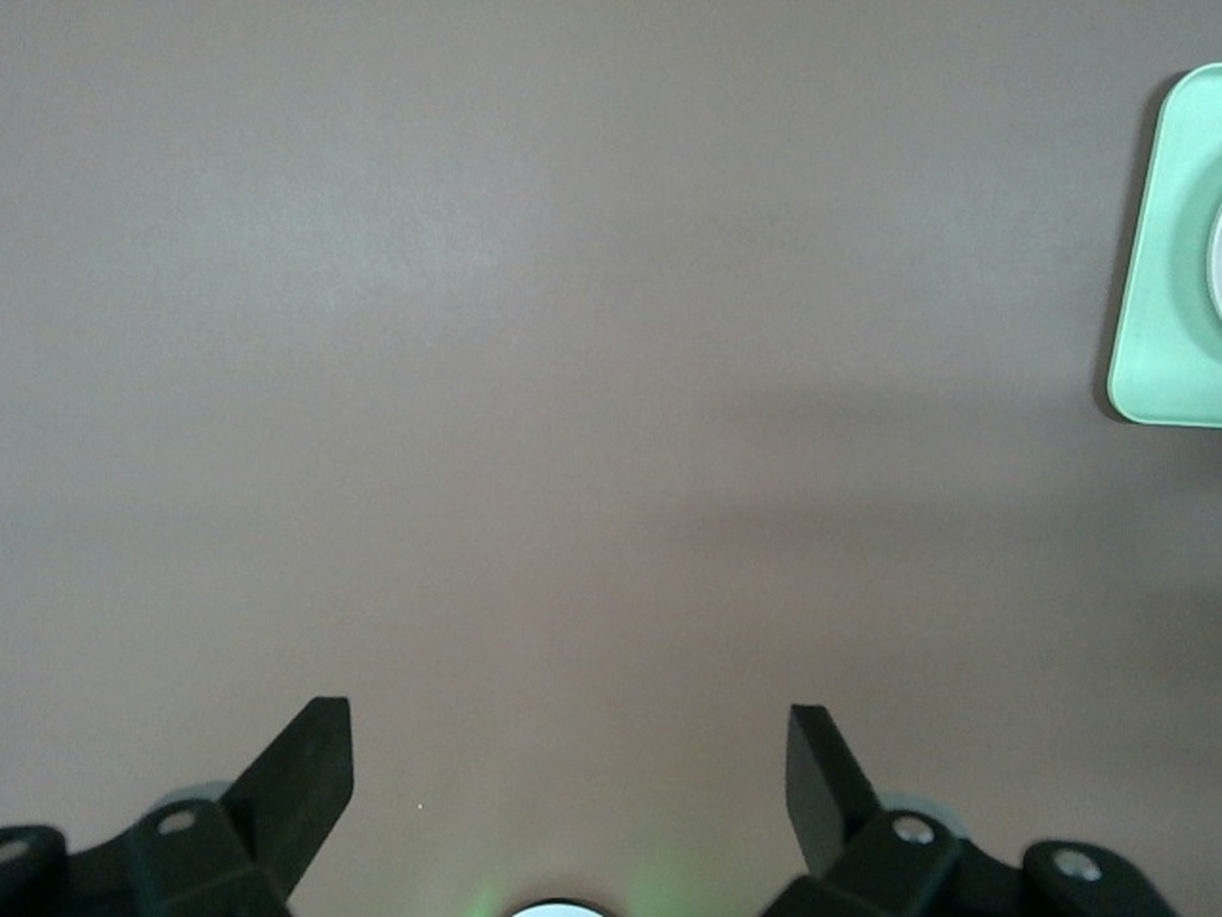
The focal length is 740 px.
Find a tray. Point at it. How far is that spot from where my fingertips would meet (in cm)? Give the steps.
Where the fingertips would meet: pixel (570, 746), depth ≈ 16.4 cm
Tray: pixel (1165, 381), depth ≈ 59.0 cm
Forward = object depth - fingertip depth = 59.0 - 16.4 = 42.6 cm
Right of the fingertips ≈ 45.2 cm
Down from the fingertips ≈ -13.1 cm
Distance = sqrt(forward^2 + right^2 + down^2) = sqrt(42.6^2 + 45.2^2 + (-13.1)^2) = 63.5 cm
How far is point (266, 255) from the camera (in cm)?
57.7
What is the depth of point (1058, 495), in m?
0.612
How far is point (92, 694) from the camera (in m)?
0.646
